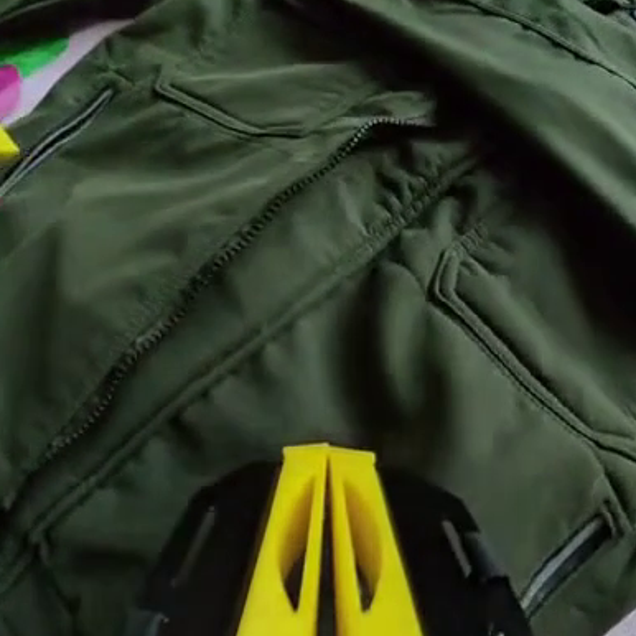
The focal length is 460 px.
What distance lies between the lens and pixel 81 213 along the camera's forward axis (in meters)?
0.311

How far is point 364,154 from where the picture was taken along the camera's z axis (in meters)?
0.335

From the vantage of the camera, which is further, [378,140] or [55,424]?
[378,140]

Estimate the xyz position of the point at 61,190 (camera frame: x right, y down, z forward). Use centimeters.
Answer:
(-19.8, -11.0, 33.4)

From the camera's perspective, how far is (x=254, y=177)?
1.039 feet

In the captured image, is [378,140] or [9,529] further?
[378,140]

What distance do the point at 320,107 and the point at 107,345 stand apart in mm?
239

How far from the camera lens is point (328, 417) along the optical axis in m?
0.258

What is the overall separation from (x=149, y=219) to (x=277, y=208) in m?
0.084

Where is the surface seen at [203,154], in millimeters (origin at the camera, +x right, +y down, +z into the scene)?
(-85, -126, 342)

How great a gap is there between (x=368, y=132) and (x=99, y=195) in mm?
199

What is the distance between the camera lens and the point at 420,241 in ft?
1.011

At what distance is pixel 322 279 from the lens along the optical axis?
0.961ft

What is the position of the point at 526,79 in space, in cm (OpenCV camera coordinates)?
(15.2, -18.8, 31.6)

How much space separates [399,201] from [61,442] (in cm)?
27.1

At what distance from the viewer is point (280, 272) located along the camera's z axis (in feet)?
0.944

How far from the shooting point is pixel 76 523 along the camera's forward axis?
0.236 m

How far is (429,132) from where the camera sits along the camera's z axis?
338 millimetres

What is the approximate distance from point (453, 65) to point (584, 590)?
374 millimetres

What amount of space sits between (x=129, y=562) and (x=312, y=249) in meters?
0.219
